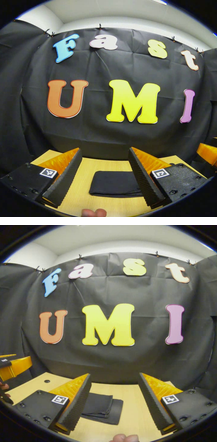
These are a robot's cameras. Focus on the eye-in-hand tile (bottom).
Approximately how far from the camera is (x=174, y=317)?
1.808ft

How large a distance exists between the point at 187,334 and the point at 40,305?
1.252m

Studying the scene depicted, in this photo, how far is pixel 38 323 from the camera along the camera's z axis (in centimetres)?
68.1

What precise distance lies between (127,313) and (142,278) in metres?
0.366

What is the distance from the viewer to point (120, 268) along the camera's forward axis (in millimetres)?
632

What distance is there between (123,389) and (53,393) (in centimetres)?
63.7

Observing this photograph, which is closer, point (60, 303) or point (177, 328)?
point (177, 328)

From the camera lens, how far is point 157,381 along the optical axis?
104 mm

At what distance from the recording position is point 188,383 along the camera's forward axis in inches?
20.06

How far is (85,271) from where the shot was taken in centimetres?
67.5

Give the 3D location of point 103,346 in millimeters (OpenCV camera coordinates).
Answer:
(-37, 100, 629)

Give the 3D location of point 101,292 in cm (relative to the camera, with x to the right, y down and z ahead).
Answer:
(-5.3, -34.2, 64.3)

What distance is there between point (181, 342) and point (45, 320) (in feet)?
3.586

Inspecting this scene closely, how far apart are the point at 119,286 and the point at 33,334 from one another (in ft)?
2.778

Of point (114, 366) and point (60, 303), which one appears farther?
point (60, 303)

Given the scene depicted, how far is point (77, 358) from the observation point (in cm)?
66.1

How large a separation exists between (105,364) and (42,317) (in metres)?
0.688

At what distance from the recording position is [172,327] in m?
0.555

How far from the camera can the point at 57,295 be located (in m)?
0.691

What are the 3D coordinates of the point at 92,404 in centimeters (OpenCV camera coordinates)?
(-9.7, 42.9, 37.7)

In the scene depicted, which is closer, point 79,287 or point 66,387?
point 66,387
